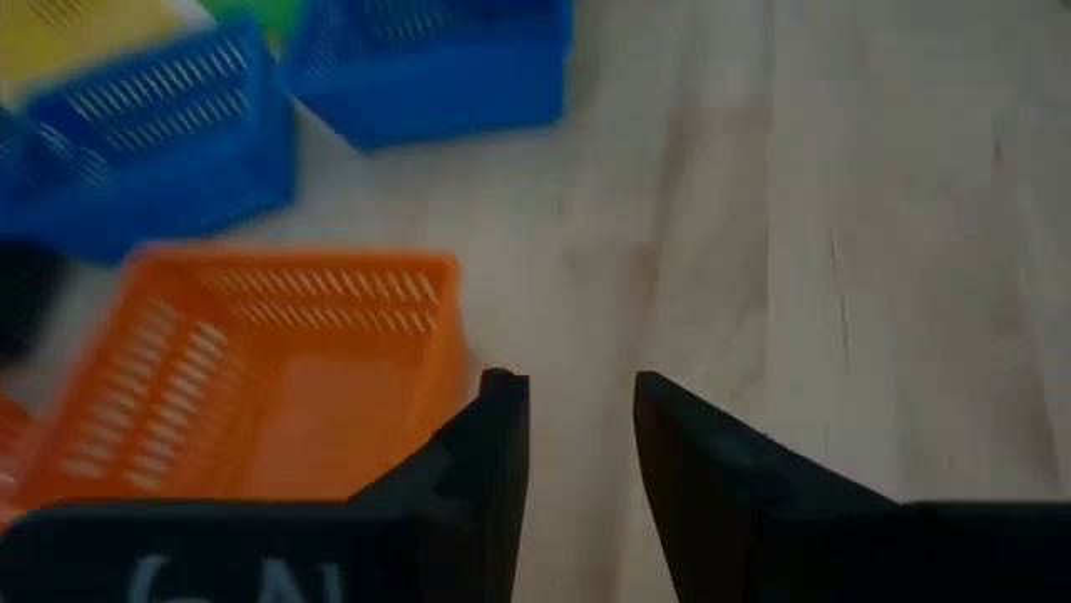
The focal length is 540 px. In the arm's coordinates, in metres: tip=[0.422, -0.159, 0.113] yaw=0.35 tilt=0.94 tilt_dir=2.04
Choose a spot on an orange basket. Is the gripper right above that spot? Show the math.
Orange basket: at (253, 377)
Going straight down, the gripper lands at: (617, 522)
Gap right in the picture ≈ -0.166 m
Gap up in the picture ≈ 0.068 m
Picture right, in the arm's axes = (cos(yaw), sin(yaw)) = (cos(0.35), sin(0.35)) = (0.939, 0.343)
Picture up, in the arm's axes = (-sin(yaw), cos(yaw)) = (-0.343, 0.939)
Move = gap right * picture right + gap up * picture up = -0.166 * (0.939, 0.343) + 0.068 * (-0.343, 0.939) = (-0.179, 0.007) m
Goal = tip + move = (0.422, -0.159) + (-0.179, 0.007) = (0.243, -0.152) m
Length of the move = sqrt((-0.179)^2 + 0.007^2) = 0.179 m
Lined up (within 0.02 m)? 0.179 >= 0.02, so no
